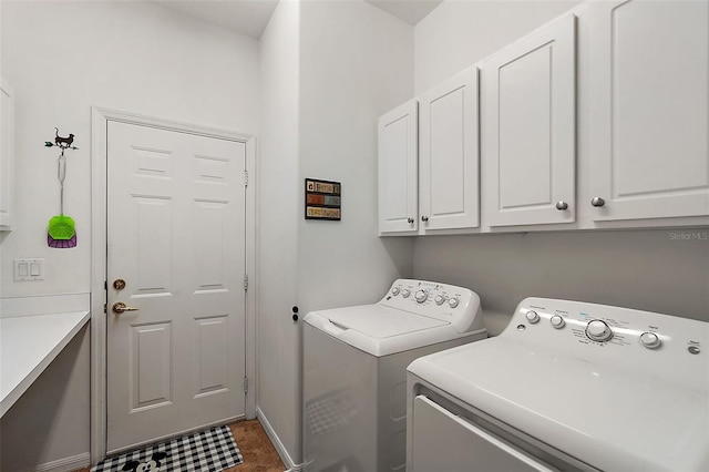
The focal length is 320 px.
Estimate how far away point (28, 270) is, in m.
1.748
